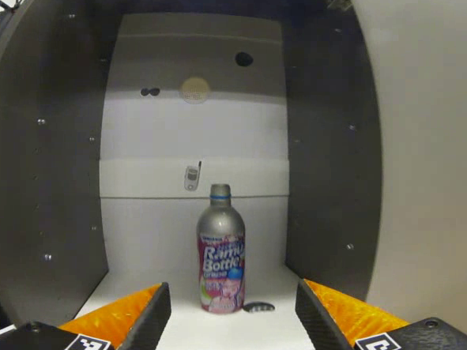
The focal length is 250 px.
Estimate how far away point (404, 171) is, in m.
0.189
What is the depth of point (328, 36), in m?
0.295
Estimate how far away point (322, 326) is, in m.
0.093
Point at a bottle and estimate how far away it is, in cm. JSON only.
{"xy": [221, 223], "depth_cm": 29.7}
